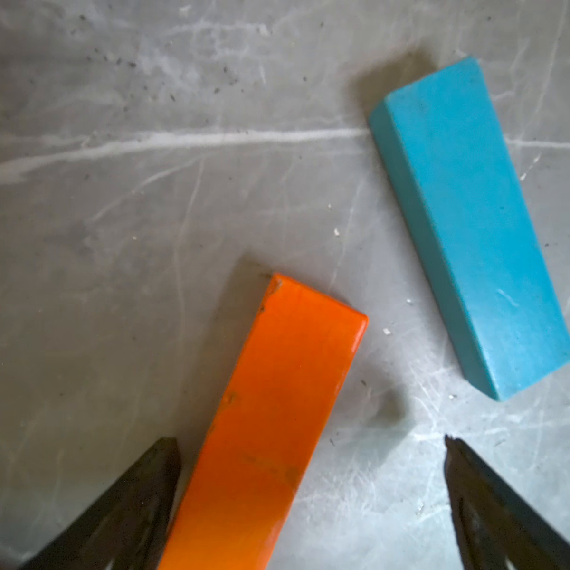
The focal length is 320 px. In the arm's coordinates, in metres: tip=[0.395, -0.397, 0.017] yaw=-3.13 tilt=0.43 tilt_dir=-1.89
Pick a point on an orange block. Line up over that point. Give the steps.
Orange block: pixel (271, 420)
Going straight down, the gripper lands at: (306, 455)
Offset right in the image ≈ -0.011 m
Offset up in the image ≈ 0.015 m
Image right, in the arm's axes = (cos(yaw), sin(yaw)) = (cos(-3.13), sin(-3.13)) = (-1.000, -0.012)
Image up, in the arm's axes = (-sin(yaw), cos(yaw)) = (0.012, -1.000)
Move = offset right × image right + offset up × image up = -0.011 × (-1.000, -0.012) + 0.015 × (0.012, -1.000) = (0.011, -0.015) m
New position = tip + move = (0.395, -0.397) + (0.011, -0.015) = (0.406, -0.412) m
Length of the move = √(0.011² + (-0.015)²) = 0.019 m
Lined up before moving (within 0.02 m)? 0.019 < 0.02, so yes
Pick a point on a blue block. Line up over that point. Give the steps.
Blue block: pixel (469, 227)
Going straight down, the gripper lands at: (306, 455)
Offset right in the image ≈ 0.046 m
Offset up in the image ≈ 0.063 m
Image right, in the arm's axes = (cos(yaw), sin(yaw)) = (cos(-3.13), sin(-3.13)) = (-1.000, -0.012)
Image up, in the arm's axes = (-sin(yaw), cos(yaw)) = (0.012, -1.000)
Move = offset right × image right + offset up × image up = 0.046 × (-1.000, -0.012) + 0.063 × (0.012, -1.000) = (-0.045, -0.064) m
New position = tip + move = (0.395, -0.397) + (-0.045, -0.064) = (0.350, -0.461) m
Length of the move = √((-0.045)² + (-0.064)²) = 0.078 m
Lined up before moving (within 0.02 m)? 0.078 ≥ 0.02, so no
